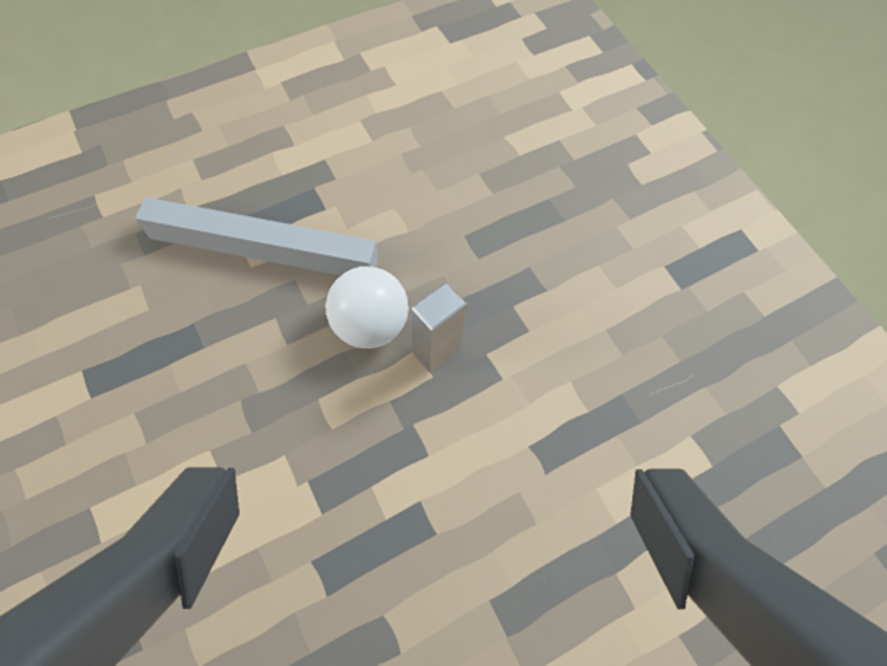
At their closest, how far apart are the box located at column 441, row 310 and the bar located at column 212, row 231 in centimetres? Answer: 4.6
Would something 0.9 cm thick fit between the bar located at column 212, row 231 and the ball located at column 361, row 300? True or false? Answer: False
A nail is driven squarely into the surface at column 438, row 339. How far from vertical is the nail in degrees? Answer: 90
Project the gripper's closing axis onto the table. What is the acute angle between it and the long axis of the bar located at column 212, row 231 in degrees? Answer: 11
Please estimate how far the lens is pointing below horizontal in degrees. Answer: 66
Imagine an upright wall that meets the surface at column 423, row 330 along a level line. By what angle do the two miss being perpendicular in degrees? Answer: 89
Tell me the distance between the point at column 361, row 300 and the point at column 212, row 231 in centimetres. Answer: 9.6
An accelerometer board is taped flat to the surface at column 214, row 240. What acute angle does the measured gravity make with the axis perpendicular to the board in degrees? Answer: 89
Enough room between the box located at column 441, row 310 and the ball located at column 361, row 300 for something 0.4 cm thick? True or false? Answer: True
